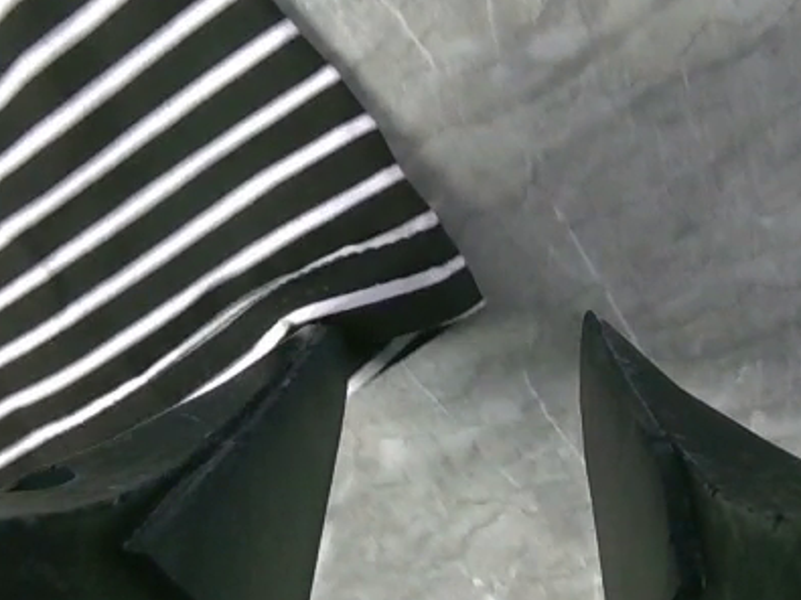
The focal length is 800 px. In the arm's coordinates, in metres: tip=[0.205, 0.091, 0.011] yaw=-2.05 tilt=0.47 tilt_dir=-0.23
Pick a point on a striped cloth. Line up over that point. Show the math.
Striped cloth: pixel (100, 175)
Spot straight below the gripper: (464, 328)
Error right in the image ≈ -0.067 m
Error up in the image ≈ 0.029 m
Image right, in the arm's axes = (cos(yaw), sin(yaw)) = (cos(-2.05), sin(-2.05)) = (-0.461, -0.887)
Image up, in the arm's axes = (-sin(yaw), cos(yaw)) = (0.887, -0.461)
Move = error right × image right + error up × image up = -0.067 × (-0.461, -0.887) + 0.029 × (0.887, -0.461) = (0.057, 0.046) m
Goal = tip + move = (0.205, 0.091) + (0.057, 0.046) = (0.262, 0.137) m
Length of the move = √(0.057² + 0.046²) = 0.073 m
Lined up before moving (within 0.02 m)? 0.073 ≥ 0.02, so no
